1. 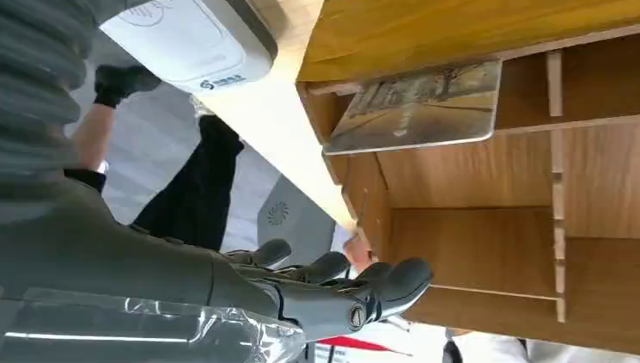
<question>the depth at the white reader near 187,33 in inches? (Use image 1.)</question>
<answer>8.1</answer>
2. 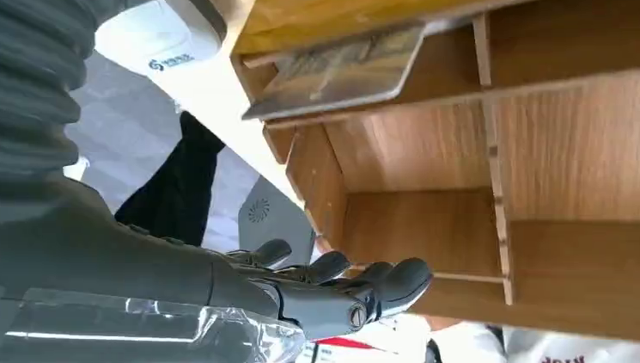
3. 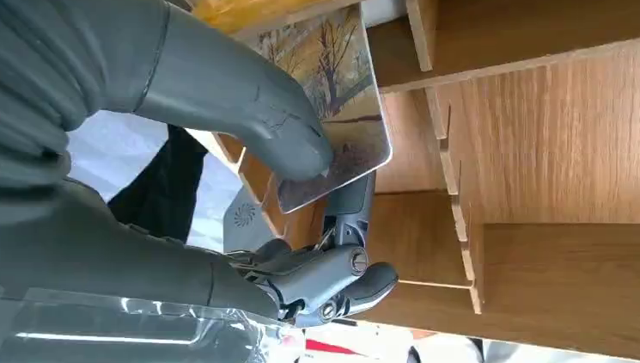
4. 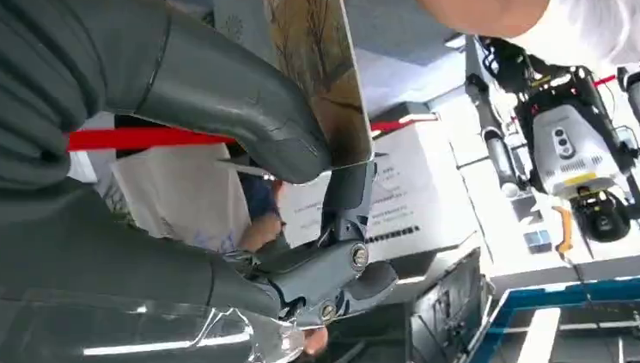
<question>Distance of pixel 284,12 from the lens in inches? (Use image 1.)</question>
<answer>8.5</answer>
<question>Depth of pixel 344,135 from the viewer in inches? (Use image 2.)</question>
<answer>8.7</answer>
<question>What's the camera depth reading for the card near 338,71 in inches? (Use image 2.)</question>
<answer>4.7</answer>
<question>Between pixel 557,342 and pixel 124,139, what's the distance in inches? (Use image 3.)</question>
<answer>97.6</answer>
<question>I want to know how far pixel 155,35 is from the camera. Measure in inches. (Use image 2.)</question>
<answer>8.3</answer>
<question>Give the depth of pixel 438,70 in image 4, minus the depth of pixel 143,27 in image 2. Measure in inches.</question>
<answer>175.8</answer>
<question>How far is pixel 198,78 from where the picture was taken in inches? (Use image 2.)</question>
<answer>11.3</answer>
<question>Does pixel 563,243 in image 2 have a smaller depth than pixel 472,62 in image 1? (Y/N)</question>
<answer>N</answer>
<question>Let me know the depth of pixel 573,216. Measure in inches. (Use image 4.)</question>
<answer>66.2</answer>
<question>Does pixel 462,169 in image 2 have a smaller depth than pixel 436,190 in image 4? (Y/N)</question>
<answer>Y</answer>
